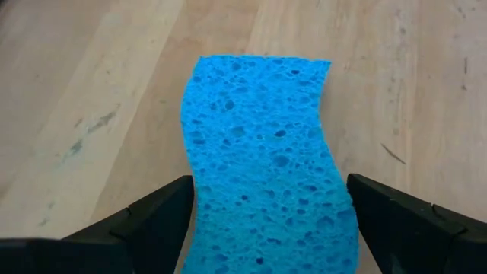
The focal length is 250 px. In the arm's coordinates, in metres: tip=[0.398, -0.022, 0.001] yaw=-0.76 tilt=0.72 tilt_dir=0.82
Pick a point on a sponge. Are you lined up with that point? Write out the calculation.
Sponge: at (266, 153)
Going straight down, the gripper lands at: (268, 182)
Error right in the image ≈ -0.001 m
Error up in the image ≈ 0.010 m
Image right, in the arm's axes = (cos(yaw), sin(yaw)) = (cos(-0.76), sin(-0.76)) = (0.725, -0.689)
Image up, in the arm's axes = (-sin(yaw), cos(yaw)) = (0.689, 0.725)
Move = error right × image right + error up × image up = -0.001 × (0.725, -0.689) + 0.010 × (0.689, 0.725) = (0.006, 0.008) m
Target = tip + move = (0.398, -0.022) + (0.006, 0.008) = (0.404, -0.014) m
Distance to move = √(0.006² + 0.008²) = 0.010 m
Lined up (within 0.02 m)? 0.010 < 0.02, so yes
